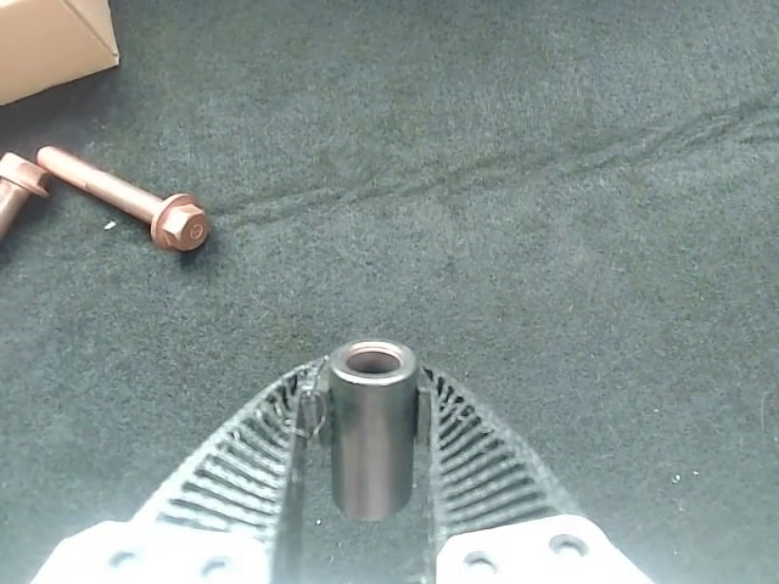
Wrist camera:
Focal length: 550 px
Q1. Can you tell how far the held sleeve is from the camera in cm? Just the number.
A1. 12.0

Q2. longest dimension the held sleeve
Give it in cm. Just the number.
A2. 4.1

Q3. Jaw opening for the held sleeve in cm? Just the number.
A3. 1.9

